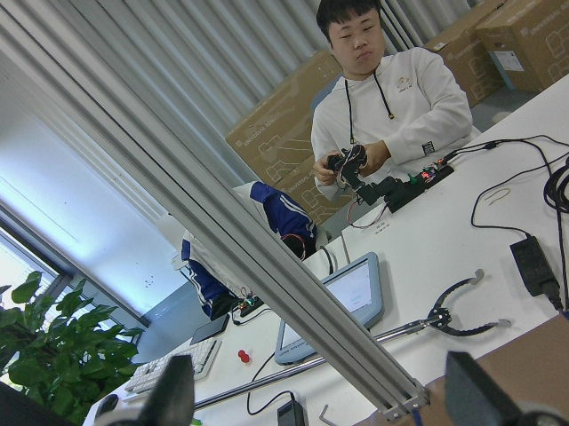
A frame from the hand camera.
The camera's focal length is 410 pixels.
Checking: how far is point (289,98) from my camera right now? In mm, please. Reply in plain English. Along the camera's viewing axis, point (289,98) is 2816 mm out.
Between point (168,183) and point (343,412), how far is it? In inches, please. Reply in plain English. Point (343,412) and point (168,183) are 21.9 in apart.
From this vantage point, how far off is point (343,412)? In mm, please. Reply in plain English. Seen from the camera, point (343,412) lies at a depth of 748 mm.
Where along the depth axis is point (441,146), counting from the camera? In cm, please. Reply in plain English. The range from the camera to point (441,146) is 128.8 cm.
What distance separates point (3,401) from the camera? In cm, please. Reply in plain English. From the lens, point (3,401) is about 79.5 cm away.
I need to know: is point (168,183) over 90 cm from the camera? no
